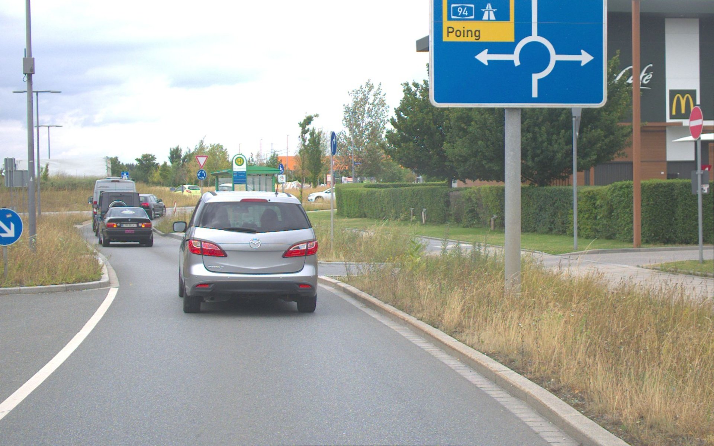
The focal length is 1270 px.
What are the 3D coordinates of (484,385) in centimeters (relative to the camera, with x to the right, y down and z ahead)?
(107, 138, 1055)

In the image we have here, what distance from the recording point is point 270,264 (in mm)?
15746

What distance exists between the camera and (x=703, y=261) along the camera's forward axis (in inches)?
1005

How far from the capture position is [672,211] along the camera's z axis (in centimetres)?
3034

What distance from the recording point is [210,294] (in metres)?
15.6

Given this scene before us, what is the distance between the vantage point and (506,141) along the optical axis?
37.7 meters

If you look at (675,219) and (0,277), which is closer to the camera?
(0,277)

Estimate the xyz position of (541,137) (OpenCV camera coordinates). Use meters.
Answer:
(5.44, -2.33, 37.02)

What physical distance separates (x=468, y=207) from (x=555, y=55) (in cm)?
2867

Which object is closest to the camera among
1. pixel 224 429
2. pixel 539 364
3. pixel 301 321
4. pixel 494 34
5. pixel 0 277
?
pixel 224 429

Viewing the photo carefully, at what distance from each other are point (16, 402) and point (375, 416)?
2.76m

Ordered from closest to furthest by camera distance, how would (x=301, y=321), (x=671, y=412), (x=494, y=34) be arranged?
(x=671, y=412) → (x=301, y=321) → (x=494, y=34)

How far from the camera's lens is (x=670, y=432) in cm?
753

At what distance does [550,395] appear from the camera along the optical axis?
9295mm

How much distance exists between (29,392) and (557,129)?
28721 mm

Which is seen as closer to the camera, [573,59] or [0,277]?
[573,59]

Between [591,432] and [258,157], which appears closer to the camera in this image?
[591,432]

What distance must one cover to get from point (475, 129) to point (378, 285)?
64.0ft

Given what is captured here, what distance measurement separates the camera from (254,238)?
51.4ft

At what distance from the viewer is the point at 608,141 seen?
38.0 m

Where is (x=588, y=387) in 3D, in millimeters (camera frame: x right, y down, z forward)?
(1676, 1202, 9133)

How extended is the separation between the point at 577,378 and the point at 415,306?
270 inches

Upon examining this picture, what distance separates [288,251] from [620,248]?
16.1 metres
